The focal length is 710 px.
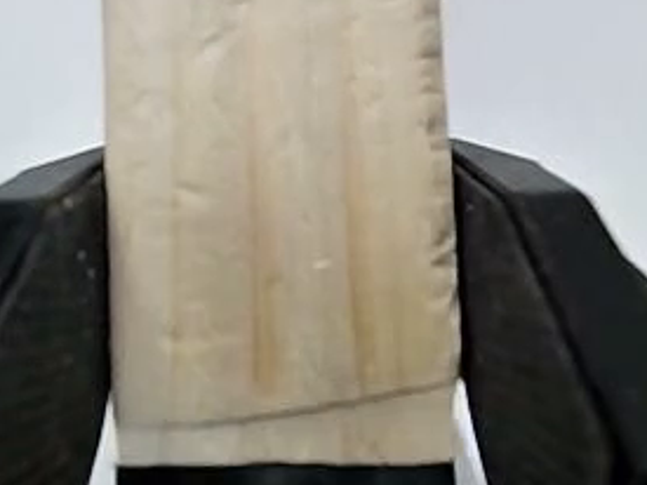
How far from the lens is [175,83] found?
0.081m

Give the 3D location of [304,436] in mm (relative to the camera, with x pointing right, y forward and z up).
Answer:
(-2, 82, -21)

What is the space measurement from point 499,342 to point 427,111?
0.026 meters

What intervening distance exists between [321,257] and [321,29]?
26mm

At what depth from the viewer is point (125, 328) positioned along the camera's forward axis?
0.273 ft

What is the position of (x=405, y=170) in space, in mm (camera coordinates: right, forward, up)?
(9, 80, 8)

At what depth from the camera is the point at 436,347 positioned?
8.1 centimetres

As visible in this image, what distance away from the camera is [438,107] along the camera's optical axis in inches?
3.16

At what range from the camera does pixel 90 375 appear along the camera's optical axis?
0.268 ft

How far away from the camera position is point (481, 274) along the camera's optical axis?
78 mm

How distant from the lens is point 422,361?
8.1cm

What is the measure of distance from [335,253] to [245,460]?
2.5 centimetres

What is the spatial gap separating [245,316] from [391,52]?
1.35 inches

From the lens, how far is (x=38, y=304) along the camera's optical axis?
0.069 metres

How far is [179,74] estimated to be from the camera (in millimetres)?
81

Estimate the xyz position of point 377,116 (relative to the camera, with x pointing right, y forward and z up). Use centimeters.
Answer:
(0.6, 8.0, 1.4)

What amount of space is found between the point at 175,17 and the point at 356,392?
4.8 centimetres
